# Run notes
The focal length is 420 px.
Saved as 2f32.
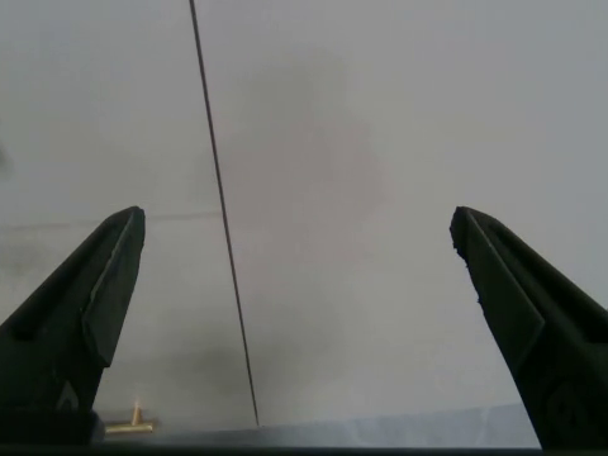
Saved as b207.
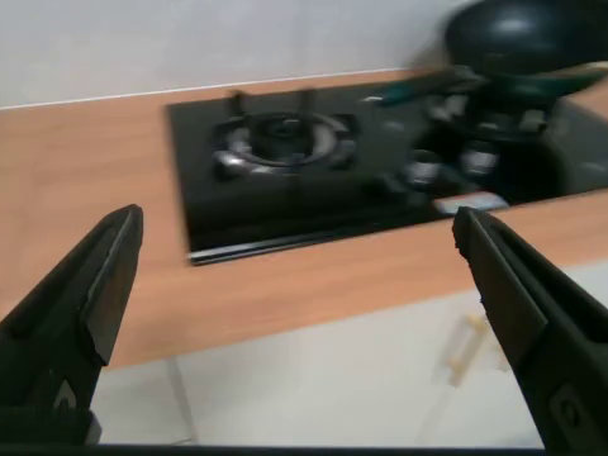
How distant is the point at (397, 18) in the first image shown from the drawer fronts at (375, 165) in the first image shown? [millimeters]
98

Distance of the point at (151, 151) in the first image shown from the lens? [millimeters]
258

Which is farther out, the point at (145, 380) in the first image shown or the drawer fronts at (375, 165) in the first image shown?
point at (145, 380) in the first image shown

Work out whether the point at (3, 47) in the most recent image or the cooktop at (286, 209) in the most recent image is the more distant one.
point at (3, 47) in the most recent image

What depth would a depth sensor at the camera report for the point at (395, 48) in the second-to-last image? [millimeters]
232

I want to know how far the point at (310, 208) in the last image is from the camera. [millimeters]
476

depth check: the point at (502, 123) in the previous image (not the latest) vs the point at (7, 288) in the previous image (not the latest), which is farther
point at (7, 288) in the previous image (not the latest)

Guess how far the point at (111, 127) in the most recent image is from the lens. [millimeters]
591

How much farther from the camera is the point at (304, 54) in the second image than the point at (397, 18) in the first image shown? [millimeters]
586

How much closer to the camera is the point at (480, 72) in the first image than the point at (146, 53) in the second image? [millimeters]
464

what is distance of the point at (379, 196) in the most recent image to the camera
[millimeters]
505

